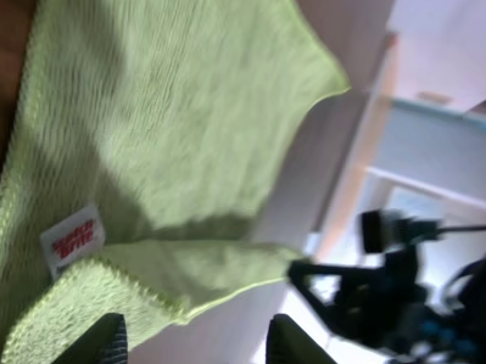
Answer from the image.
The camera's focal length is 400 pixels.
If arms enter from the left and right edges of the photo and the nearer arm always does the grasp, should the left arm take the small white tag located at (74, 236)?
yes
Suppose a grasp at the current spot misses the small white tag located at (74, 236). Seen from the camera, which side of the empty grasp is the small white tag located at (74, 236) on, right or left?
left
